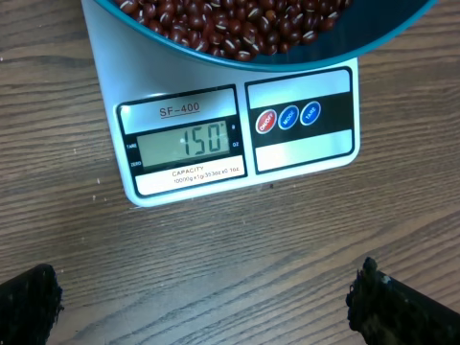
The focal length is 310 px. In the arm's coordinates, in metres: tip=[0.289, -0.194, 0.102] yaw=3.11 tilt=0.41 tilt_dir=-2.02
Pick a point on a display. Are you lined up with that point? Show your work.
Display: at (189, 143)
Where the gripper would land: (182, 210)
Error right in the image ≈ 0.004 m
Error up in the image ≈ 0.044 m
Image right, in the arm's axes = (cos(yaw), sin(yaw)) = (cos(3.11), sin(3.11)) = (-1.000, 0.032)
Image up, in the arm's axes = (-sin(yaw), cos(yaw)) = (-0.032, -1.000)
Move = error right · image right + error up · image up = 0.004 · (-1.000, 0.032) + 0.044 · (-0.032, -1.000) = (-0.005, -0.044) m
Goal = tip + move = (0.289, -0.194) + (-0.005, -0.044) = (0.284, -0.238) m
Length of the move = √((-0.005)² + (-0.044)²) = 0.044 m
Lined up (within 0.02 m)? 0.044 ≥ 0.02, so no
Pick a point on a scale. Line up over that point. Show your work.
Scale: at (297, 149)
Where the gripper would land: (182, 210)
Error right in the image ≈ 0.072 m
Error up in the image ≈ 0.041 m
Image right, in the arm's axes = (cos(yaw), sin(yaw)) = (cos(3.11), sin(3.11)) = (-1.000, 0.032)
Image up, in the arm's axes = (-sin(yaw), cos(yaw)) = (-0.032, -1.000)
Move = error right · image right + error up · image up = 0.072 · (-1.000, 0.032) + 0.041 · (-0.032, -1.000) = (-0.073, -0.039) m
Goal = tip + move = (0.289, -0.194) + (-0.073, -0.039) = (0.216, -0.233) m
Length of the move = √((-0.073)² + (-0.039)²) = 0.083 m
Lined up before the move (within 0.02 m)? 0.083 ≥ 0.02, so no
